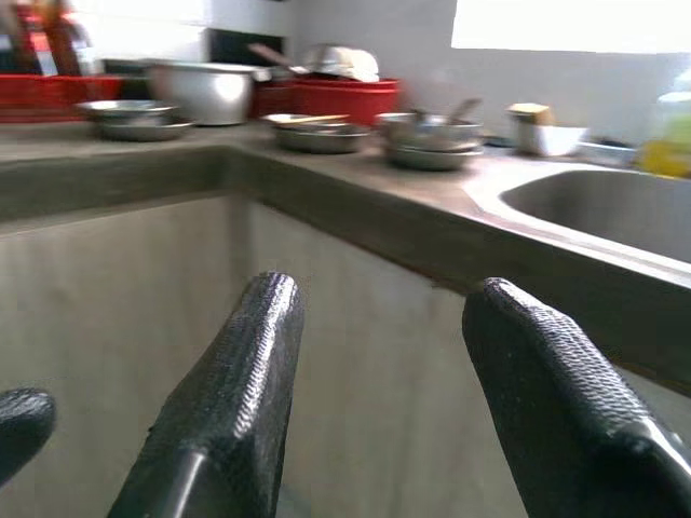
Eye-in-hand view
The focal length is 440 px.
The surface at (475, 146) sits 25.2in from the camera.
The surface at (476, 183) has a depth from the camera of 22.4in.
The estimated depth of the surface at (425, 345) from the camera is 21.4in.
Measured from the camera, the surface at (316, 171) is 22.9in away.
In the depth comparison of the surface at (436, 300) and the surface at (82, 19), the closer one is the surface at (436, 300).
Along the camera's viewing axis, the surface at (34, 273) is 23.7in out.
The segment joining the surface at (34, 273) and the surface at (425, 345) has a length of 21.2in.
